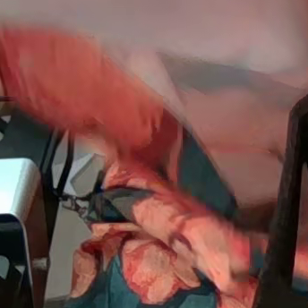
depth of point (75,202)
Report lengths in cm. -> Its depth is about 55.7 centimeters.
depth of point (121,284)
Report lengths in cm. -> Its depth is about 40.7 centimeters.
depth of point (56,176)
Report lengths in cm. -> Its depth is about 54.2 centimeters.
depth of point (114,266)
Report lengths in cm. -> Its depth is about 42.4 centimeters.
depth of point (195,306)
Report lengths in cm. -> Its depth is about 36.0 centimeters.
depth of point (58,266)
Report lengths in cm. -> Its depth is about 52.7 centimeters.
